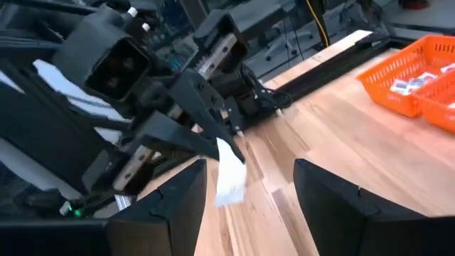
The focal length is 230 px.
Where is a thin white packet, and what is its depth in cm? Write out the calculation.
Pixel: (231, 188)
Opposite edges: (219, 172), (246, 172)
Size in the image = 246 - 219 = 27 px
True size ~ 1.9 cm
Depth = focal length * true size / size in the image = 230 * 1.9 / 27 = 16.2 cm
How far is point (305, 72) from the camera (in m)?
0.63
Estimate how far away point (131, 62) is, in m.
0.17
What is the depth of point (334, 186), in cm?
7.5
